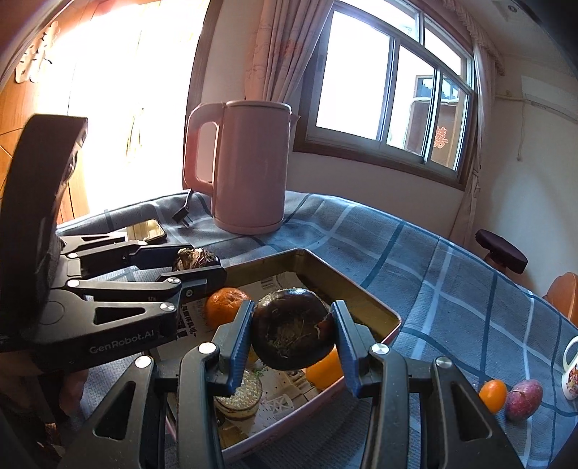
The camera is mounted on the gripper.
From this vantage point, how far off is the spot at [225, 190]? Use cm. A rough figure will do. 36cm.
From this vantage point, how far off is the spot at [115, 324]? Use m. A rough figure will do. 0.06m.
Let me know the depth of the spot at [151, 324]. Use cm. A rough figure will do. 8cm.
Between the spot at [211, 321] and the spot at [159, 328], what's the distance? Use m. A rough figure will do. 0.10m.
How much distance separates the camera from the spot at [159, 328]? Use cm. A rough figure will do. 8cm.
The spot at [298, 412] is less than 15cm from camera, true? Yes.
